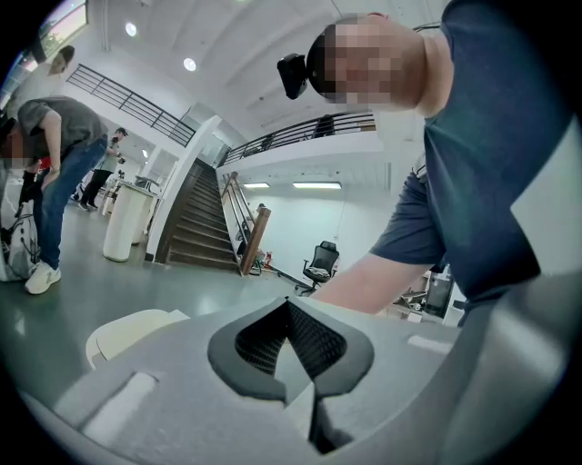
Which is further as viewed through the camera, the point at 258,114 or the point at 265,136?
the point at 258,114

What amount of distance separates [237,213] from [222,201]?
70.9cm

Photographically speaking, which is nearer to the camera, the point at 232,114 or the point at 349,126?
the point at 349,126

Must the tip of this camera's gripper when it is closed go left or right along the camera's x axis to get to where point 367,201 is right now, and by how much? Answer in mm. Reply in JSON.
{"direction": "right", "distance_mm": 1732}

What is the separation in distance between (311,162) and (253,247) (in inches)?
80.82

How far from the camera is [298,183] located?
137.25 inches

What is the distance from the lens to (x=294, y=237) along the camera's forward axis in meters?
3.605

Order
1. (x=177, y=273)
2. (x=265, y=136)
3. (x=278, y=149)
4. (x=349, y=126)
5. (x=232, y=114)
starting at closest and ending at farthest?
(x=177, y=273), (x=349, y=126), (x=278, y=149), (x=265, y=136), (x=232, y=114)

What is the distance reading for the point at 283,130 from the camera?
3402mm

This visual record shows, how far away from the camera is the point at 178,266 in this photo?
1535 mm

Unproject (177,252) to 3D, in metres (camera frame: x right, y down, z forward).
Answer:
(-1.602, 0.285, 1.624)

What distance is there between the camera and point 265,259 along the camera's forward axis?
391.4 cm

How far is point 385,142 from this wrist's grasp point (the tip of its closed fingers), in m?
2.289

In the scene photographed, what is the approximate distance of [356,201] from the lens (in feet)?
9.701

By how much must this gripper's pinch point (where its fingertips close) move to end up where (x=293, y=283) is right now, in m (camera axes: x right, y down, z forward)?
(0.063, 1.226, 3.205)

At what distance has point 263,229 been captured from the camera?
2.572m

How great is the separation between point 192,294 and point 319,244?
2657 millimetres

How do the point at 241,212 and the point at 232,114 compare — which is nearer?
the point at 241,212

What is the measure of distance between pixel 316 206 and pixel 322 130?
183.5 cm

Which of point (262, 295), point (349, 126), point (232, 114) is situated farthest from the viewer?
point (232, 114)

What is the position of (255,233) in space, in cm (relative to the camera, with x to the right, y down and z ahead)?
(-65.5, 1.7, 249.2)

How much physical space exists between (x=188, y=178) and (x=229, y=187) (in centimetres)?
267.6

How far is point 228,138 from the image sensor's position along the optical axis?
5.430 metres

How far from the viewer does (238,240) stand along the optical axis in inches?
129.54

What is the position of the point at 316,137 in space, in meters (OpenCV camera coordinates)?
(0.573, -2.071, 2.592)

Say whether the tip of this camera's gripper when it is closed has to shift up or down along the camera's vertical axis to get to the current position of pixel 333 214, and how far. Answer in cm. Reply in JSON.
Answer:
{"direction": "up", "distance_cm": 49.0}

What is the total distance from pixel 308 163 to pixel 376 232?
201.1 cm
